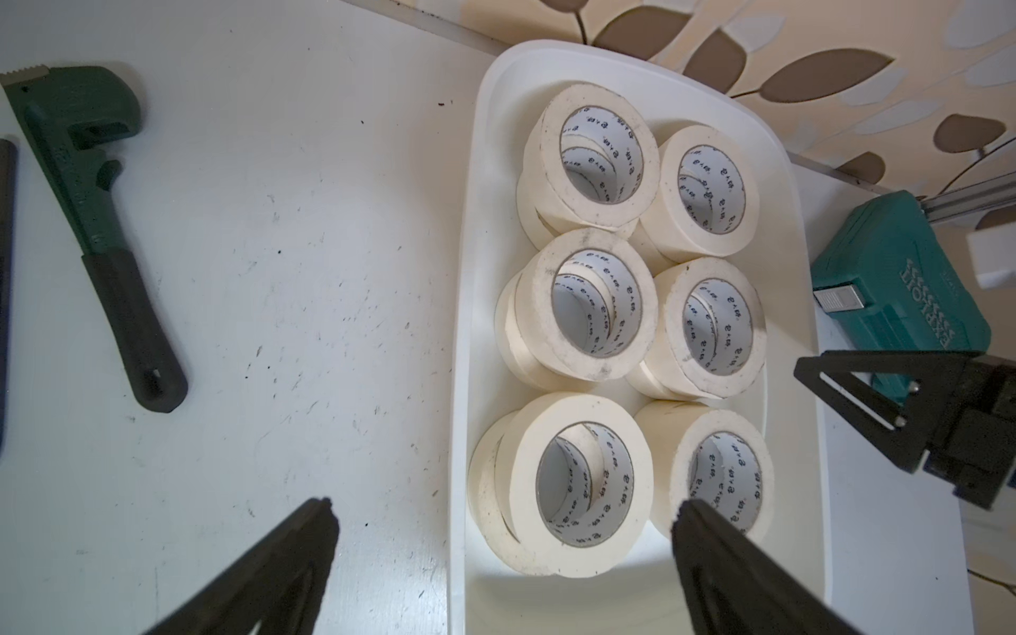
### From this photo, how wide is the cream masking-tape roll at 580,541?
4.7 in

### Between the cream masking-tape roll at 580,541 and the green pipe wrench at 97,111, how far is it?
16.8 in

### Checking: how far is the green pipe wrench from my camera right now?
9.3 in

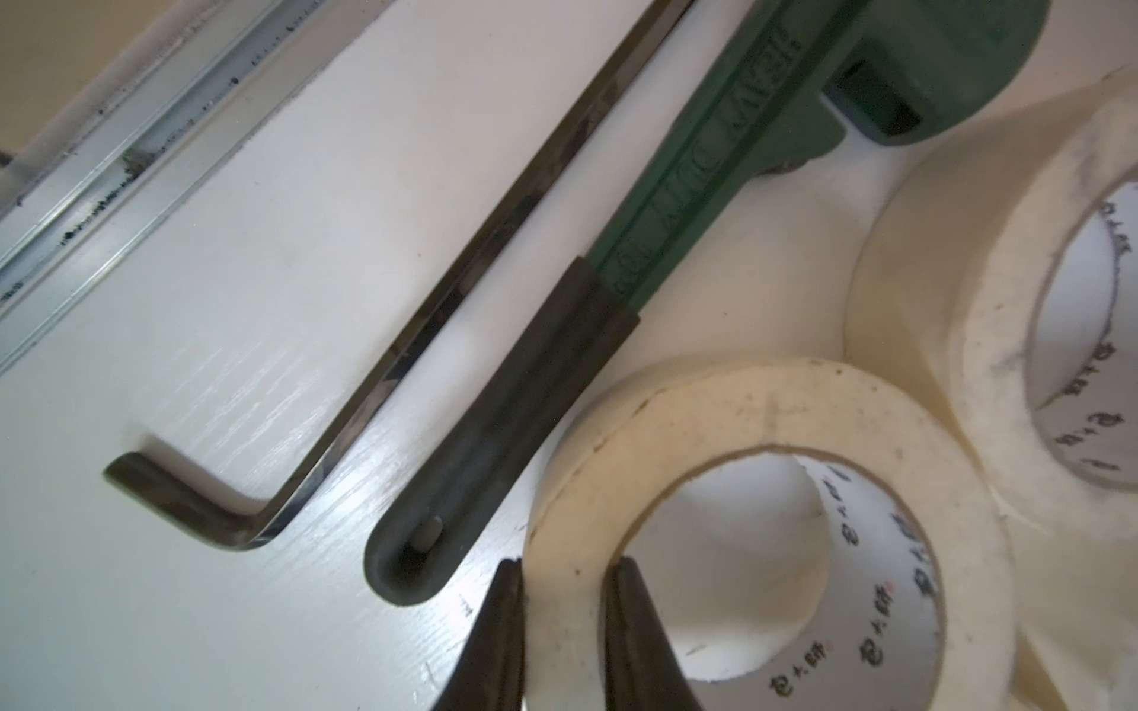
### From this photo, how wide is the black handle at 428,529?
0.9 in

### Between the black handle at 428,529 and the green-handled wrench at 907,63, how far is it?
6.6 in

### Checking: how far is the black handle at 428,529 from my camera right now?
4.6 in

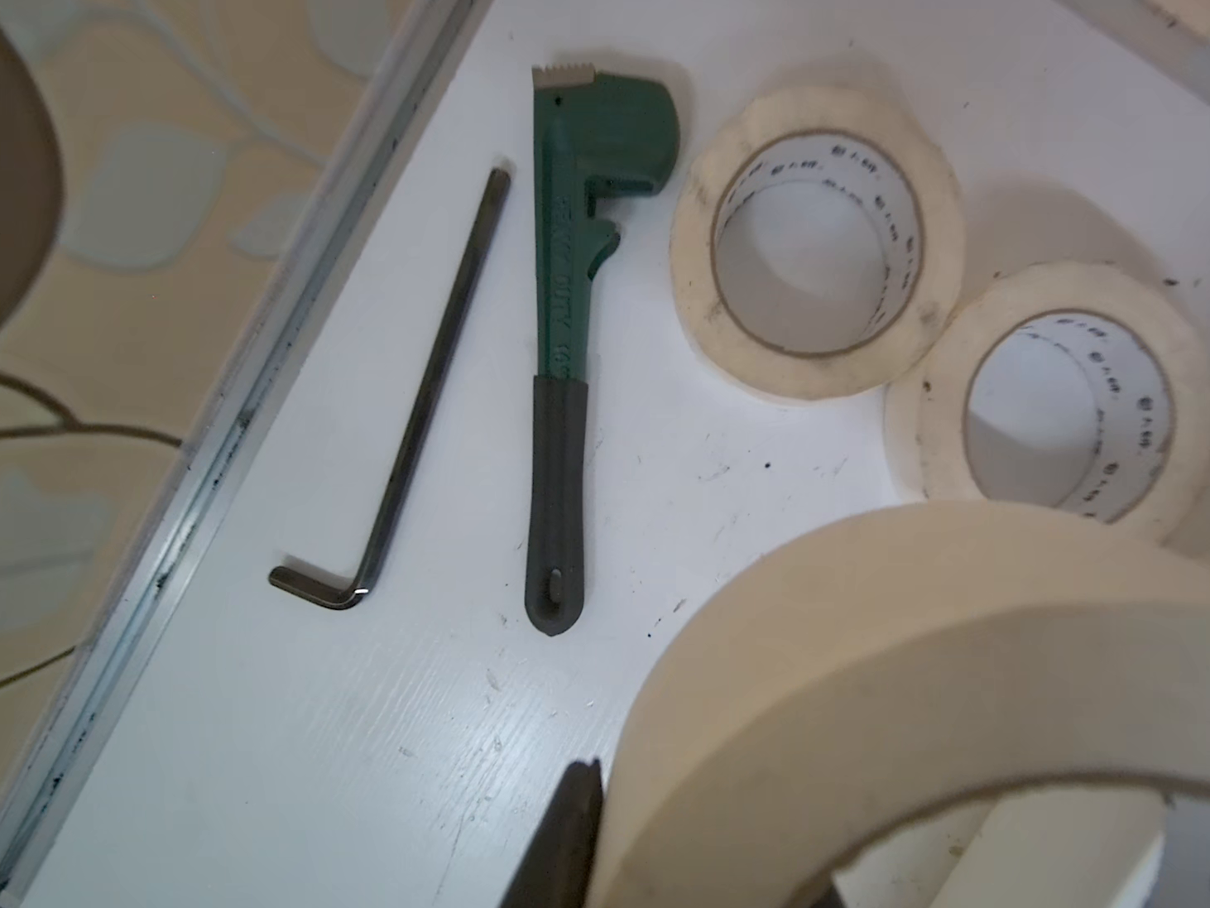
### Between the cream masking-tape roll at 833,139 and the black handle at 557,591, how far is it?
8.2 in

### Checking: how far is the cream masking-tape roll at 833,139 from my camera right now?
8.3 in

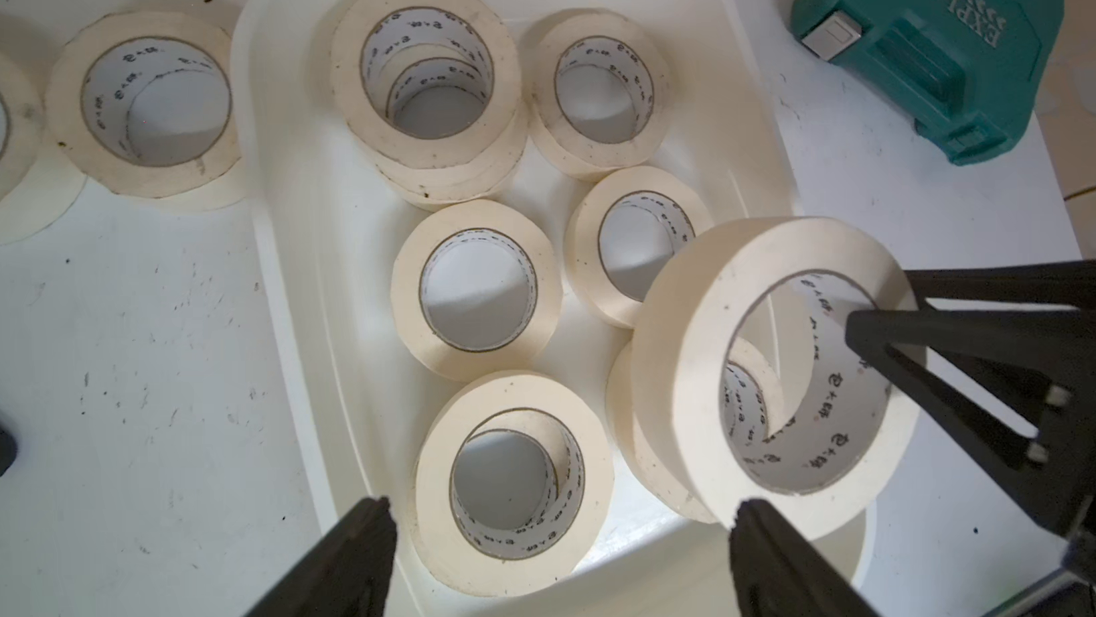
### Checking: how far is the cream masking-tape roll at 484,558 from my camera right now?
10.0 in

